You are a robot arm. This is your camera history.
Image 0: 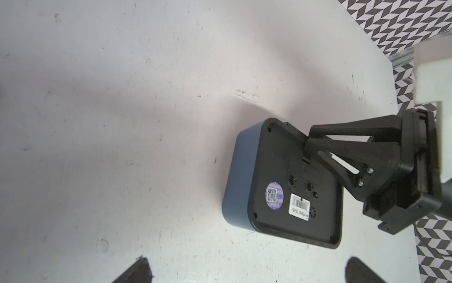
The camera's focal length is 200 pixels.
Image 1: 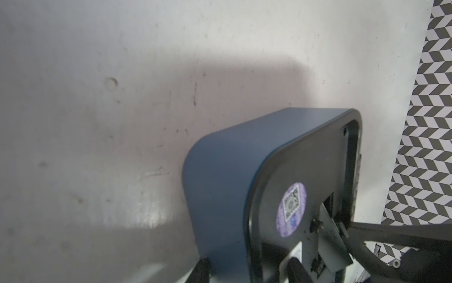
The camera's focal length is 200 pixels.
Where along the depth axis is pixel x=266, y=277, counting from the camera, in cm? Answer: 8.0 cm
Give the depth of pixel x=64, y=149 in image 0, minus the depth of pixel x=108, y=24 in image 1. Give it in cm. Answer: 7.2 cm
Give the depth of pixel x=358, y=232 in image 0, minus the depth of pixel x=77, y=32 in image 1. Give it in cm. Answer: 29.7 cm
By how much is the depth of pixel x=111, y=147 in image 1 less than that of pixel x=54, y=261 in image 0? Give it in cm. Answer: 5.4 cm
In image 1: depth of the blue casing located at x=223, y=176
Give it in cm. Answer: 7.3 cm
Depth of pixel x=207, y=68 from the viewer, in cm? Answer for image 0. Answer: 21.7 cm
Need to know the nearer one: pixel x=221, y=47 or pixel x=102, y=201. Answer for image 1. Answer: pixel x=102, y=201
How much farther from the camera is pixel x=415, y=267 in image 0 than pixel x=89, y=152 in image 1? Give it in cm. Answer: 48.4 cm
